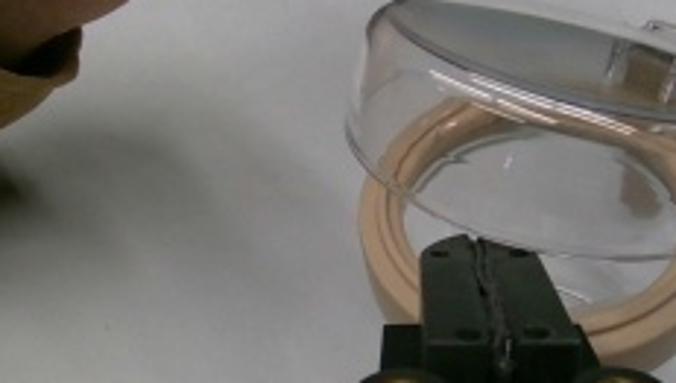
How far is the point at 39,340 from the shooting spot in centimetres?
24.9

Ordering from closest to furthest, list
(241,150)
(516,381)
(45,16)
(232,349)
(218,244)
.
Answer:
(516,381) < (45,16) < (232,349) < (218,244) < (241,150)

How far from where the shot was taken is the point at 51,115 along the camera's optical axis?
0.341m

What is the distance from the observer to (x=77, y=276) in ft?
0.875

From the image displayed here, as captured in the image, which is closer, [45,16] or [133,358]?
[45,16]

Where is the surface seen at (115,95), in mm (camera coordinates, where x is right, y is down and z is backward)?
(-111, -48, -343)

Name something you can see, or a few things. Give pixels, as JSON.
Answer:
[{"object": "clear round lid", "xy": [554, 124]}]

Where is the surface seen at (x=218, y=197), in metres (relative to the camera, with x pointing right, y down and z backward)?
(-0.050, 0.003, -0.282)

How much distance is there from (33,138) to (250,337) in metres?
0.170

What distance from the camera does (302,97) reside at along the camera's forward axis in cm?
31.6

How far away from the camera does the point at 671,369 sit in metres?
0.191

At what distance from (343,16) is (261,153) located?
10.6cm

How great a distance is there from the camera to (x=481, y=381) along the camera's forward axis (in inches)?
2.92

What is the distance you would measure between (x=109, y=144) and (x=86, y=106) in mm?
36

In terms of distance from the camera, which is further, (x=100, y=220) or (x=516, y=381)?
(x=100, y=220)

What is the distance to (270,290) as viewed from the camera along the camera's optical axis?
24.4 cm

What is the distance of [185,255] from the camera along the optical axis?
0.263m

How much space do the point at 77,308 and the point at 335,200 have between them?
0.353 feet
